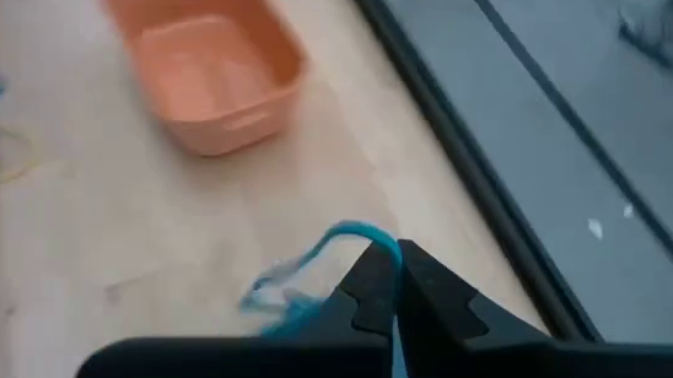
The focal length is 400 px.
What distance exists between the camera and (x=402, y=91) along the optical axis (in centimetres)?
33.2

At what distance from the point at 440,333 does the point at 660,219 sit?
1.68 metres

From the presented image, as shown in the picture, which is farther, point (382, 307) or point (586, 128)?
point (586, 128)

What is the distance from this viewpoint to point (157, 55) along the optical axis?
1.042 ft

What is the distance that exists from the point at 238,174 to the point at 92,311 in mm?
116

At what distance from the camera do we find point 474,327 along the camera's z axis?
0.06 m

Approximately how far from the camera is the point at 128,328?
232mm

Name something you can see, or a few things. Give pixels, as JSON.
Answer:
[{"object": "blue rubber band", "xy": [356, 227]}]

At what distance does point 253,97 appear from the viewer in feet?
1.01

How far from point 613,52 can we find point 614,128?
453mm

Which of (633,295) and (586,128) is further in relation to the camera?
(586,128)

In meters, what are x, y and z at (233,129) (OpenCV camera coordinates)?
(-0.066, -0.039, 0.265)

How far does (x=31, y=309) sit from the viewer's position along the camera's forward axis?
23.2 centimetres

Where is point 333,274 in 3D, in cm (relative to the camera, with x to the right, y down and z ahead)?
(-0.1, 5.5, 25.8)

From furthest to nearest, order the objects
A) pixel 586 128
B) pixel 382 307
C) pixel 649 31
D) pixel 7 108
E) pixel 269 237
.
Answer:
pixel 649 31, pixel 586 128, pixel 7 108, pixel 269 237, pixel 382 307

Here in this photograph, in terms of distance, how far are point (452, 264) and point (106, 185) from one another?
0.772ft

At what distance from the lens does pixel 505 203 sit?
11.24 inches

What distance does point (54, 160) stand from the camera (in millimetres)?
273
